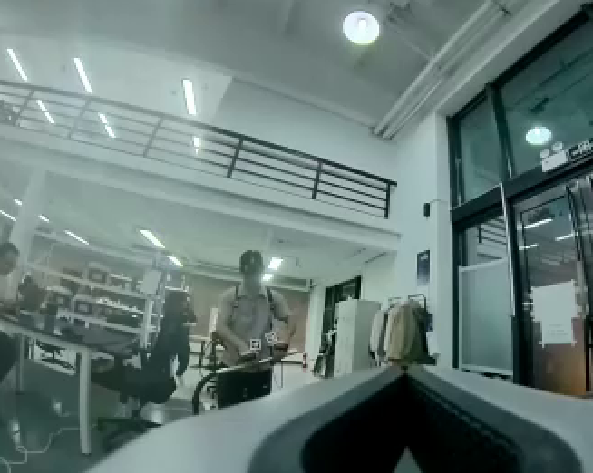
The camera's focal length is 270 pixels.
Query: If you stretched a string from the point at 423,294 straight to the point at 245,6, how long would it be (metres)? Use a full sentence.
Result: A straight line from the point at 423,294 to the point at 245,6 would be 5.00 m long.
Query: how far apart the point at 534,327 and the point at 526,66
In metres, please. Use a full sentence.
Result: The point at 526,66 lies at a distance from the point at 534,327 of about 2.93 m.
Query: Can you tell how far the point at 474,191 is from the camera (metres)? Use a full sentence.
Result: The distance between the camera and the point at 474,191 comes out to 2.72 m.
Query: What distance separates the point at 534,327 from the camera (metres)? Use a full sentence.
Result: The z-distance from the camera to the point at 534,327 is 1.61 m.
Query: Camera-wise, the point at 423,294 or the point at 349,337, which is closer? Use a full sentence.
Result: In the depth comparison of the point at 423,294 and the point at 349,337, the closer one is the point at 423,294.
